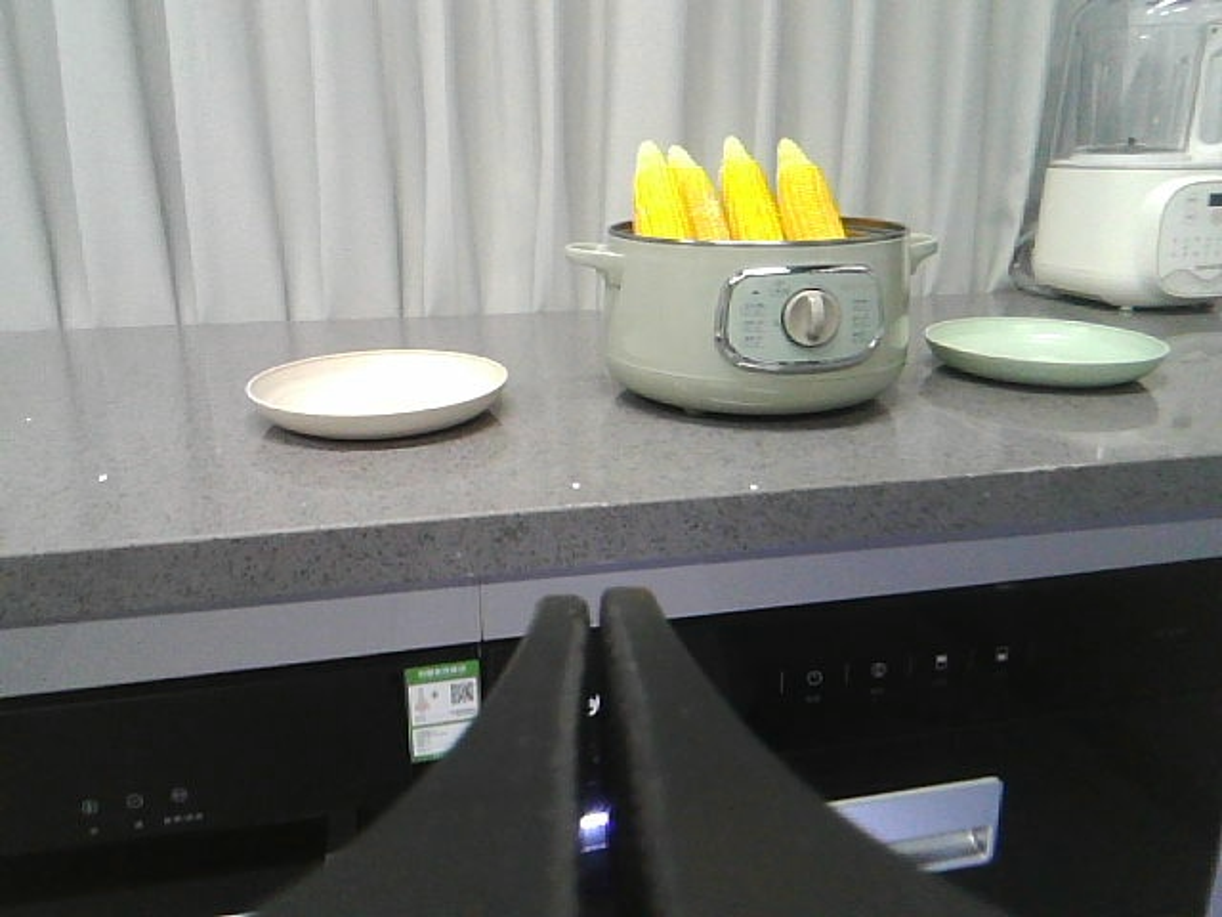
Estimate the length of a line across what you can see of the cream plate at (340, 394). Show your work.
Physical size ≈ 18.2 cm
Edges: (247, 394), (497, 394)
Size in pixels = 497 − 247 = 250 px
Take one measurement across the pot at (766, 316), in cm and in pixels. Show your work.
Physical size ≈ 22.5 cm
Edges: (603, 319), (905, 314)
Size in pixels = √((905 − 603)² + (319 − 314)²) = 302 px
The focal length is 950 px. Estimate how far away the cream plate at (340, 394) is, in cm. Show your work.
Distance = focal length × physical size / size in pixels = 950 × 18.2 / 250 = 69.2 cm
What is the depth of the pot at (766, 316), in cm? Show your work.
Distance = focal length × physical size / size in pixels = 950 × 22.5 / 302 = 70.8 cm
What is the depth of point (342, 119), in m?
1.051
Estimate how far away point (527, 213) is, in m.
1.131
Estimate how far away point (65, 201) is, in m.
1.038
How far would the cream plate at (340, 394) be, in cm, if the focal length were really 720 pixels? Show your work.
Distance = focal length × physical size / size in pixels = 720 × 18.2 / 250 = 52.4 cm
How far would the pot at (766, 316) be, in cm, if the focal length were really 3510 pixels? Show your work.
Distance = focal length × physical size / size in pixels = 3510 × 22.5 / 302 = 261.5 cm
